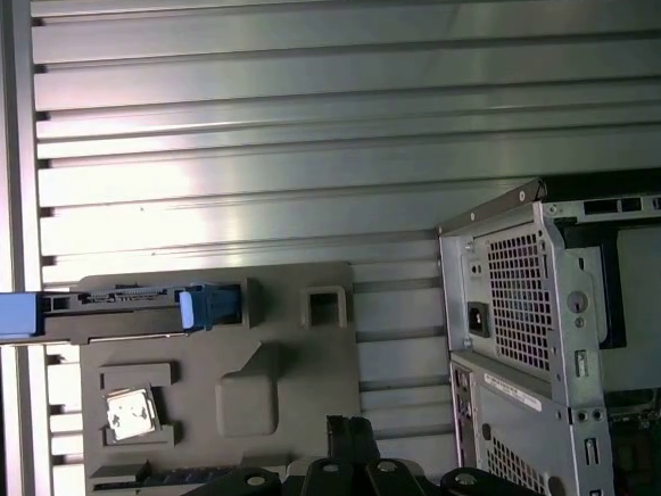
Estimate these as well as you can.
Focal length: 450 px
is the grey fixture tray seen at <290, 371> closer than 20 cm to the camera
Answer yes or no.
no
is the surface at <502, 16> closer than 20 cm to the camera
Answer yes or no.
no
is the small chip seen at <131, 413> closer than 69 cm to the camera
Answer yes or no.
yes
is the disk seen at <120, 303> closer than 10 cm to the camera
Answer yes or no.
no
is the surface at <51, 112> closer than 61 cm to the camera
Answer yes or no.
yes
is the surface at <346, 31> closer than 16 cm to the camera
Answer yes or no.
no
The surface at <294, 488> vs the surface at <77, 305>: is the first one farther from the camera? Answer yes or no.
no
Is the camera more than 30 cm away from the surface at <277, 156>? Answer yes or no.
yes
